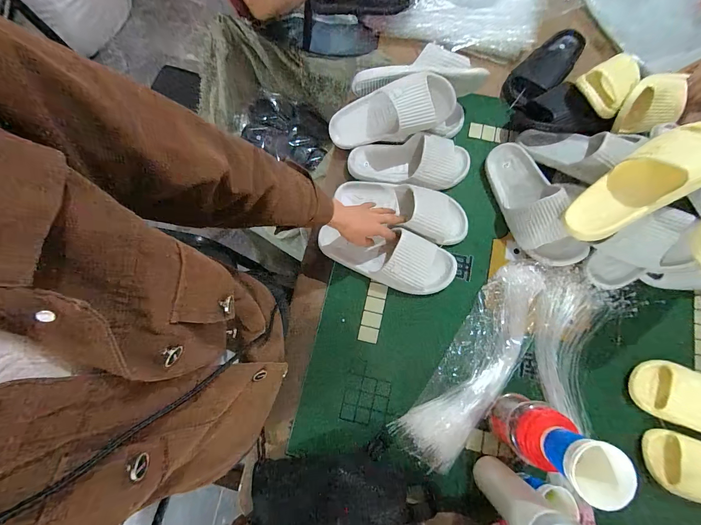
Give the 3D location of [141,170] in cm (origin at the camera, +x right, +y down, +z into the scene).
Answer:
(-15.6, -6.9, 22.5)

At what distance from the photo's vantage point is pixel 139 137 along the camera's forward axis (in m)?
0.21

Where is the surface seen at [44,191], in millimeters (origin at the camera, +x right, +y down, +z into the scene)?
(-147, -34, 145)

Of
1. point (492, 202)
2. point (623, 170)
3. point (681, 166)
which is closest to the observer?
point (681, 166)

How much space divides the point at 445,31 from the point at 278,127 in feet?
1.81

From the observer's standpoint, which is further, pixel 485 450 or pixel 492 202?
pixel 492 202

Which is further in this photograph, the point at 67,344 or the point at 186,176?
the point at 186,176

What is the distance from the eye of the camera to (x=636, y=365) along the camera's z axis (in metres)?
0.60

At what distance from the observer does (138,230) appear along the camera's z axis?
7.55 inches

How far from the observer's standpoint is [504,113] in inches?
28.92

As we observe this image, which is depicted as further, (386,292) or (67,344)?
(386,292)

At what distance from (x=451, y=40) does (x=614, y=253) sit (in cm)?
62.6

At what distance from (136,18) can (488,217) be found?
264.0cm

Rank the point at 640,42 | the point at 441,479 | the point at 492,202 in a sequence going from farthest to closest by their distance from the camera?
the point at 640,42 > the point at 492,202 > the point at 441,479

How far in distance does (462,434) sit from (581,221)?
1.466 feet

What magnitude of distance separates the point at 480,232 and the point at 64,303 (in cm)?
69.2

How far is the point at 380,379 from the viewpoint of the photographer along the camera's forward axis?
60.7 centimetres

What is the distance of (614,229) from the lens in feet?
1.68

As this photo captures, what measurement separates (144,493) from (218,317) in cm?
13.4

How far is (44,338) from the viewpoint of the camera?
15.9 cm

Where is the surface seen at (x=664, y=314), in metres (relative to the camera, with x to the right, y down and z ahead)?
(0.660, 0.108, 0.636)

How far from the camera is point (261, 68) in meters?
0.94

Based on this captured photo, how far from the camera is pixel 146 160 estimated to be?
0.723 feet
